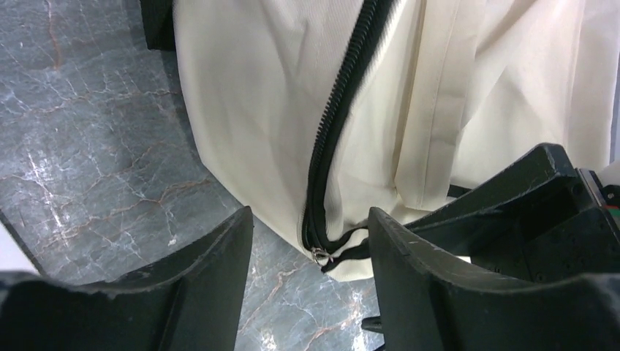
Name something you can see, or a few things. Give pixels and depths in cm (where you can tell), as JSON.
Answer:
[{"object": "table", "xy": [88, 145], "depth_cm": 16.0}, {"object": "black zipper", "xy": [343, 110], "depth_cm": 11.2}, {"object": "student bag", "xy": [256, 110]}]

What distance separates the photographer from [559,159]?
0.488 feet

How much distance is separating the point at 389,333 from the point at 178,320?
74 millimetres

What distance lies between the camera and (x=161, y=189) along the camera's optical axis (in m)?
0.181

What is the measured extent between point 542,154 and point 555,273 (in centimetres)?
5.7

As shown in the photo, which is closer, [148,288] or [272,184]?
[148,288]

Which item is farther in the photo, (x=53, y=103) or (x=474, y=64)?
(x=474, y=64)

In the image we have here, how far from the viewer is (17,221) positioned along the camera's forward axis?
150mm

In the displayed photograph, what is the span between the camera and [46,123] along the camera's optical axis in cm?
15.1

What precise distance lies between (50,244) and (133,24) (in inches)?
4.73

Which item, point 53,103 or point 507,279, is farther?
point 53,103

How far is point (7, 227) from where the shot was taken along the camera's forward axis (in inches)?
5.82

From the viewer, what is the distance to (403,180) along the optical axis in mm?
249

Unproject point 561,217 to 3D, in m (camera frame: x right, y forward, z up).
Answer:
(0.118, 0.150, -0.020)

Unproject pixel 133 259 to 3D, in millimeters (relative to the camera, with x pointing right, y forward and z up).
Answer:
(-103, 178, -47)

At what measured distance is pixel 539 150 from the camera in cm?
15.3

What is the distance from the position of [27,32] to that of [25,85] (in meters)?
0.024

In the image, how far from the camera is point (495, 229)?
0.591 feet
